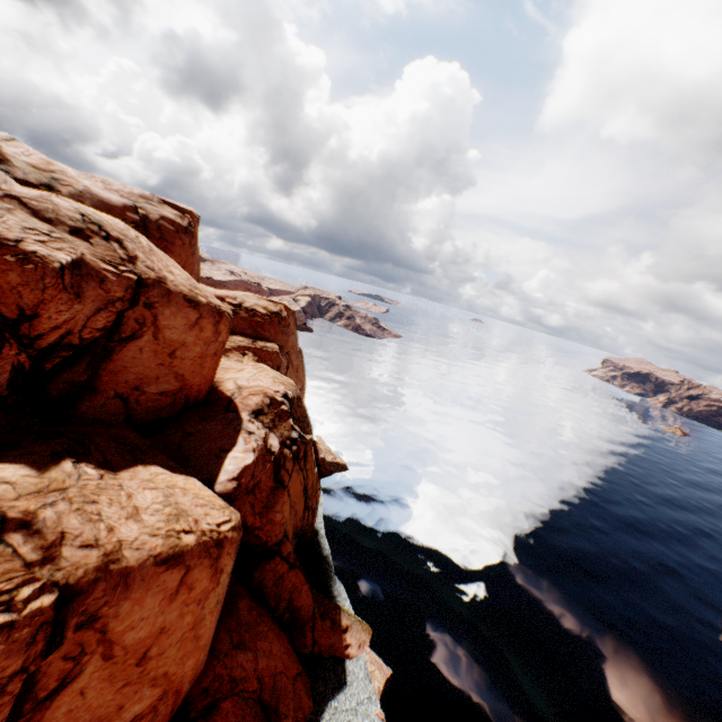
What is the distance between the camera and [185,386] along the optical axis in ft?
83.9

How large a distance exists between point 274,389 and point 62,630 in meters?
20.2

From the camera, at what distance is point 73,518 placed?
521 inches

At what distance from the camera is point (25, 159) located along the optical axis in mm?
22047

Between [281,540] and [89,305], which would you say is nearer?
[89,305]

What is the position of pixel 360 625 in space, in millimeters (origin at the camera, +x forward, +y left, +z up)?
(28672, 45, -21011)

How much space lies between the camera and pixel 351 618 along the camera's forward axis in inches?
1125

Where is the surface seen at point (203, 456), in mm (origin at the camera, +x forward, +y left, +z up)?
(23250, 10136, -6139)

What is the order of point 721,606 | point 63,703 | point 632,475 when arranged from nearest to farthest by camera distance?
point 63,703, point 721,606, point 632,475

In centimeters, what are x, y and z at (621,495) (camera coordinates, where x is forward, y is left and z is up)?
(6469, -4660, -2416)

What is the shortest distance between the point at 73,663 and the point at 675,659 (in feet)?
158

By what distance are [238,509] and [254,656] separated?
25.5ft

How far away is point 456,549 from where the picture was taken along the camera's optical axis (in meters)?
40.6

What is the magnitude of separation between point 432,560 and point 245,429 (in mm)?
25940

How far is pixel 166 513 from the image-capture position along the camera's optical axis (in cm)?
1623

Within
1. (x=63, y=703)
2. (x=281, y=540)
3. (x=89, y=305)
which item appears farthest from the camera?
(x=281, y=540)

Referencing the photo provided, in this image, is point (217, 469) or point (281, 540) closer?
point (217, 469)

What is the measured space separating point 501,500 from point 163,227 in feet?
176

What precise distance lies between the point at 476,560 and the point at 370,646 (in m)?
17.0

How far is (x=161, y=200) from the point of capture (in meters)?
30.3

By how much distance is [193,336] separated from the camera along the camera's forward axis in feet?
82.8

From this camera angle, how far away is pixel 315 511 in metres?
36.3

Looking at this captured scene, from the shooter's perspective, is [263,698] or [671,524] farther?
[671,524]
